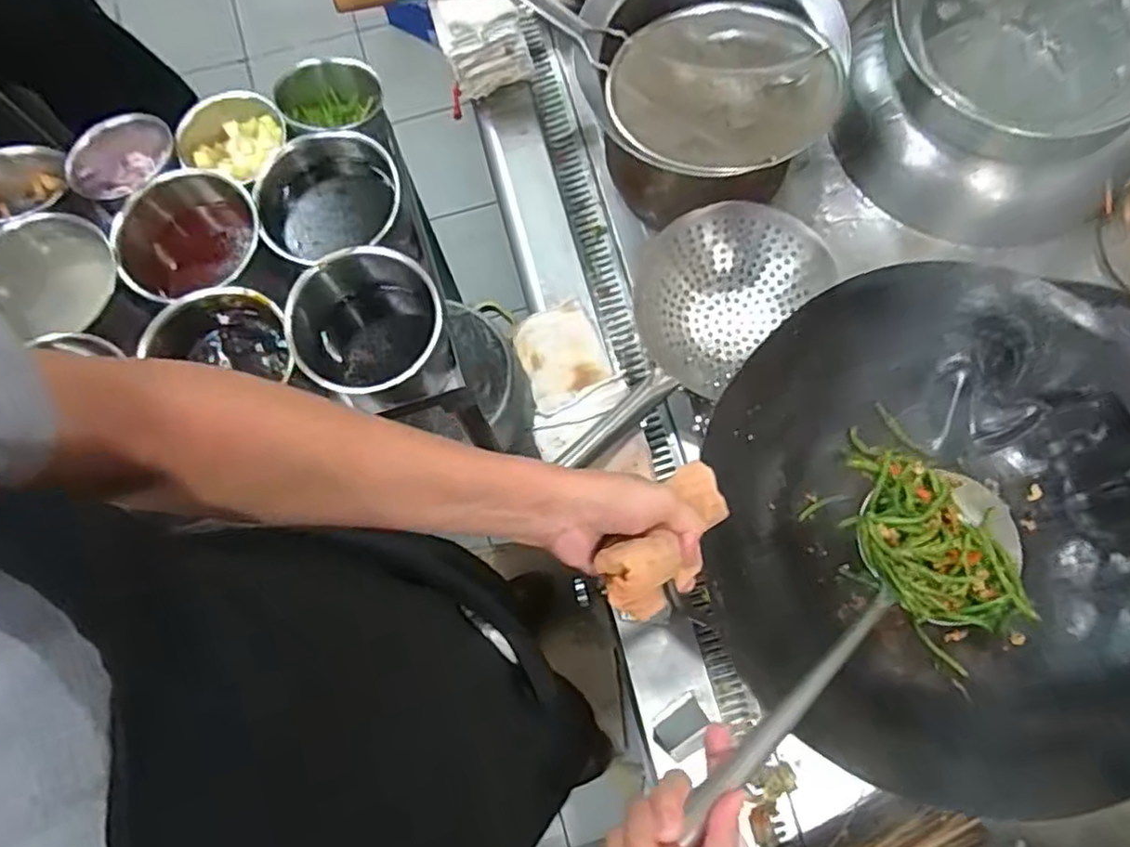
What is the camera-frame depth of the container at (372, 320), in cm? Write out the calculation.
Opposite edges: (285, 330), (448, 330)
Physical size parallel to the image plane ≈ 18.5 cm
Size in the image = 448 - 285 = 163 px
Focal length ≈ 680 px
Distance = focal length · physical size / size in the image = 680 · 18.5 / 163 = 77.2 cm
